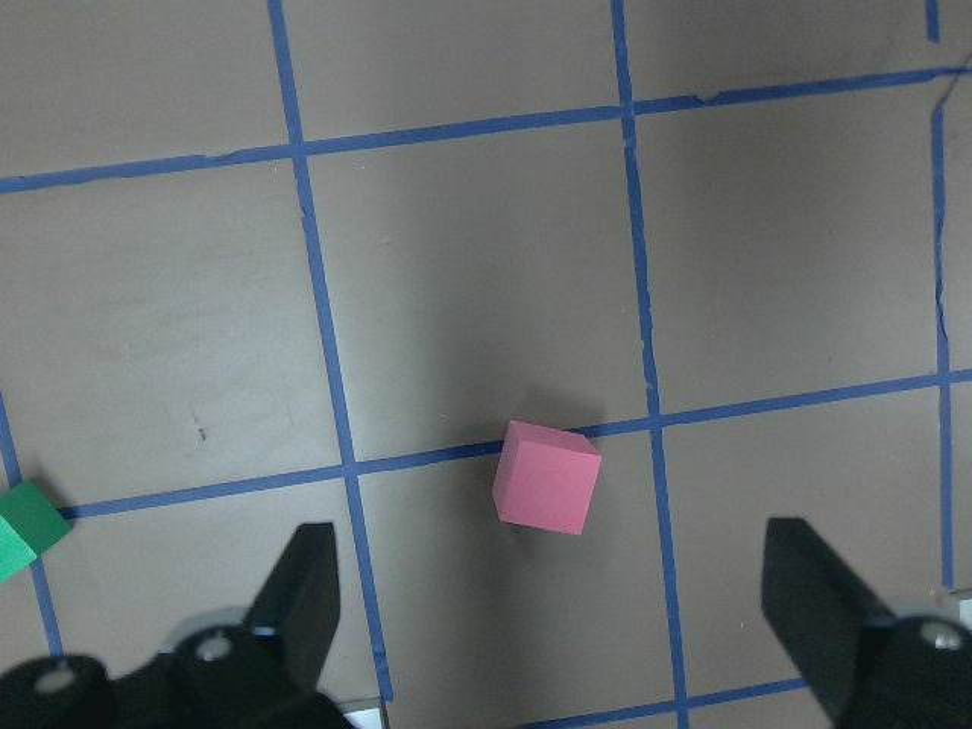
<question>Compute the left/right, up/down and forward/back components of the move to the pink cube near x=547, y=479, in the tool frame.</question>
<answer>right by 1.6 centimetres, down by 10.7 centimetres and forward by 31.1 centimetres</answer>
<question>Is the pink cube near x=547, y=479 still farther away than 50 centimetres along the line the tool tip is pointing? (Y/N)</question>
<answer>N</answer>
